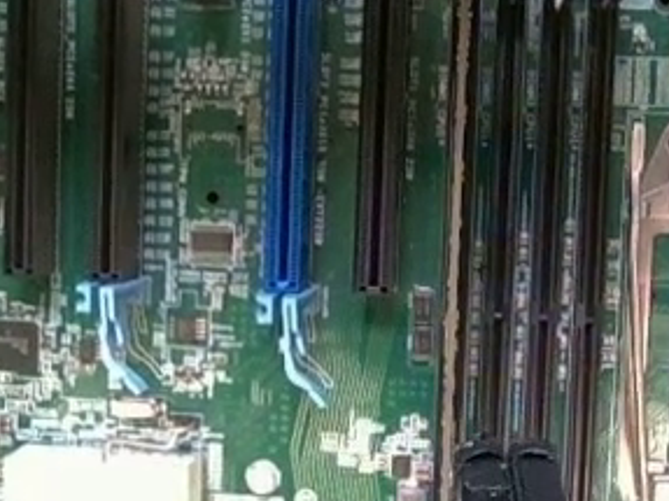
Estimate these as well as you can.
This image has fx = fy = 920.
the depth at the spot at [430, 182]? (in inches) 8in
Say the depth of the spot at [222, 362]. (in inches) 9in
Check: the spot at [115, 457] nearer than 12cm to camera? no
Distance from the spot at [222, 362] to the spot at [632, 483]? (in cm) 10cm
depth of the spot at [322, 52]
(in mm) 212mm
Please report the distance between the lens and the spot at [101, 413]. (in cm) 23cm
